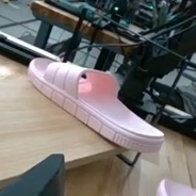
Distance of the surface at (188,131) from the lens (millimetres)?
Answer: 754
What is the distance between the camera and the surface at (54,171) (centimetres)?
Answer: 9.0
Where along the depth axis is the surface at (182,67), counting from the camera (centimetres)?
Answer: 67.8
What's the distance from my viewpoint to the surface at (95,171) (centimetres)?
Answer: 47.0
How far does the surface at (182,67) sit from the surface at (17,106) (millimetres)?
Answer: 357
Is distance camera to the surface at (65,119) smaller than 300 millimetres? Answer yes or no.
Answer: No
